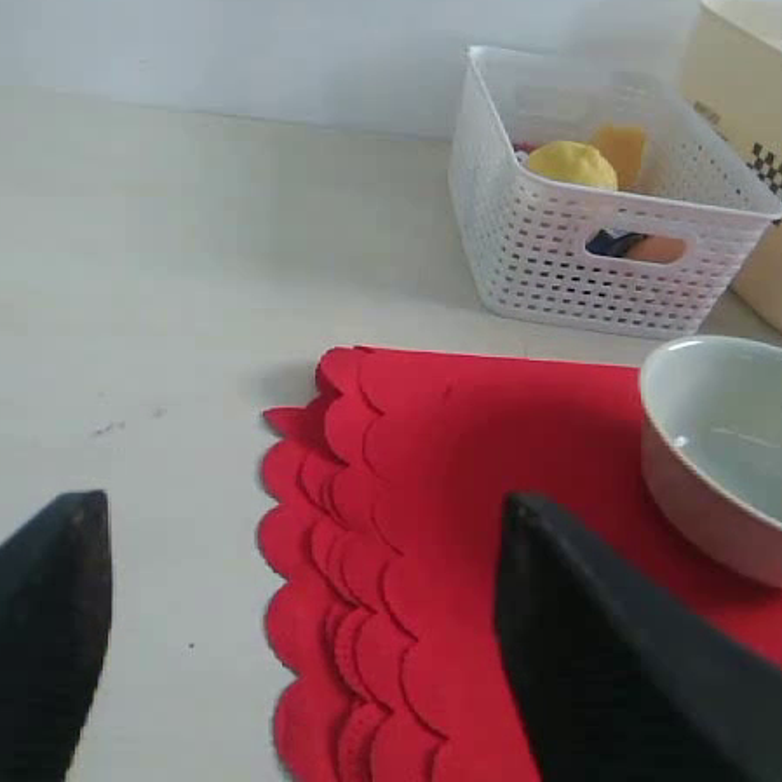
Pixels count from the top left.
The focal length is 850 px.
Straight-line distance, gripper fingertips to the bowl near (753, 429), in m? Answer: 0.349m
what's the forward distance to the red cloth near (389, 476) from the fingertips along the approach axis
(Unit: m) Answer: 0.219m
What is the lateral distance, with direction, from the gripper tips to the red cloth, in m? Answer: right 0.035m
